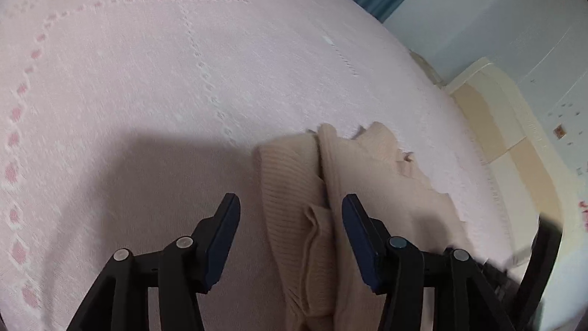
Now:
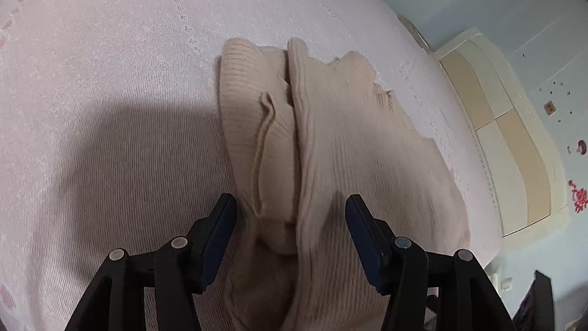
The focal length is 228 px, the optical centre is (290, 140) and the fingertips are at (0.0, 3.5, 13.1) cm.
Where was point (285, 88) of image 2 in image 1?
[320, 185]
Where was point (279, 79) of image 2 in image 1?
[313, 177]
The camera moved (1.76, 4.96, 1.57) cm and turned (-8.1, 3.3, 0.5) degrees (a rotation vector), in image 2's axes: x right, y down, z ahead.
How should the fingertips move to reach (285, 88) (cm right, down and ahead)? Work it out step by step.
Same point in image 1: (320, 185)
Lens distortion: small
Without the rotation = (320, 185) rotated by (8.1, -3.3, -0.5) degrees = (307, 152)
Shift in y = 152 - 88 = 64 px
Pixels from centre = 152 - 140 = 12 px
Depth = (focal length × move down - pixels from centre × move ahead) / shift = (228 × 4.96 - 12 × 1.57) / 64 = (1130.88 - 18.84) / 64 = 1112.04 / 64 = 17.4 cm
Right of the camera = (x - centre x) × depth / focal length = (285 - 290) × 17.4 / 228 = -0.4 cm
Down from the camera = (y - centre y) × depth / focal length = (88 - 140) × 17.4 / 228 = -4.0 cm
From the fingertips = (right, down, depth) - fingertips = (-0.4, -4.0, 17.4) - (0.0, 3.5, 13.1) = (-0.4, -7.5, 4.3) cm
Between the fingers? no
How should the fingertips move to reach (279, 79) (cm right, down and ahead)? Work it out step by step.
Same point in image 1: (313, 177)
Lens distortion: small
Without the rotation = (313, 177) rotated by (8.1, -3.3, -0.5) degrees = (300, 144)
Shift in y = 144 - 79 = 65 px
Pixels from centre = 144 - 140 = 4 px
Depth = (focal length × move down - pixels from centre × move ahead) / shift = (228 × 4.96 - 4 × 1.57) / 65 = (1130.88 - 6.28) / 65 = 1124.6 / 65 = 17.3 cm
Right of the camera = (x - centre x) × depth / focal length = (279 - 290) × 17.3 / 228 = -0.8 cm
Down from the camera = (y - centre y) × depth / focal length = (79 - 140) × 17.3 / 228 = -4.6 cm
From the fingertips = (right, down, depth) - fingertips = (-0.8, -4.6, 17.3) - (0.0, 3.5, 13.1) = (-0.8, -8.1, 4.2) cm
Between the fingers? no
